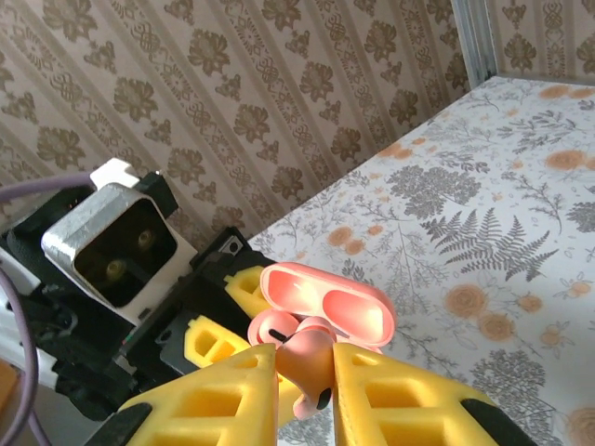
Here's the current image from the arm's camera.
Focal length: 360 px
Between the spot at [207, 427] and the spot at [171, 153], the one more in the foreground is the spot at [207, 427].
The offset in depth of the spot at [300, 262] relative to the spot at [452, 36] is -0.163 metres.
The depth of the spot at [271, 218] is 0.750 metres.
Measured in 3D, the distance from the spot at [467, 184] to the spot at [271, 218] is 0.386 metres.
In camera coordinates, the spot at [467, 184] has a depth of 0.502 metres.
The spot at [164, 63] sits 0.574 metres from the camera.
